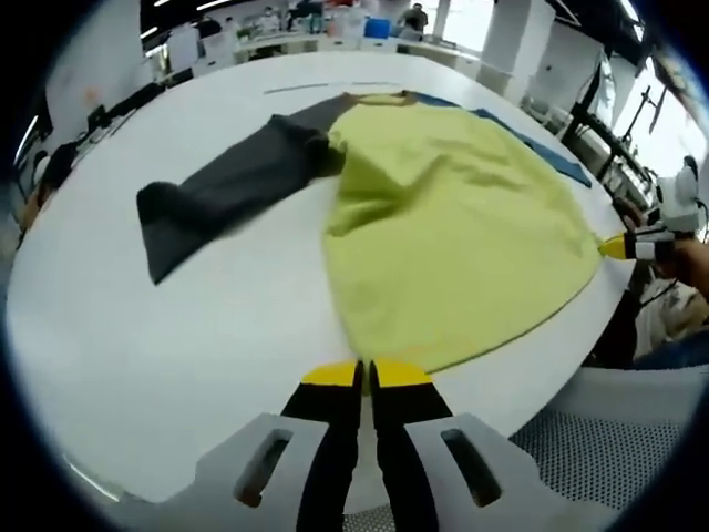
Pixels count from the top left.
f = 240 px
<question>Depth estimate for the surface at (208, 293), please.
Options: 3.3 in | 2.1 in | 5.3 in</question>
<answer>5.3 in</answer>
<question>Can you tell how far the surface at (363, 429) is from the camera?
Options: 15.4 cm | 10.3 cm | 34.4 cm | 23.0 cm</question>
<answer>10.3 cm</answer>
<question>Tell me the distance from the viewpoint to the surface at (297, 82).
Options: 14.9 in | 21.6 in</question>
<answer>14.9 in</answer>
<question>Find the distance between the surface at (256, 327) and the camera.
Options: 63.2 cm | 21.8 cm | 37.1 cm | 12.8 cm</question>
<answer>12.8 cm</answer>
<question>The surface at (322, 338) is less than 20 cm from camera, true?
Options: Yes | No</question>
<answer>Yes</answer>
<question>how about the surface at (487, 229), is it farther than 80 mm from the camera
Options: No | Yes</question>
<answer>Yes</answer>
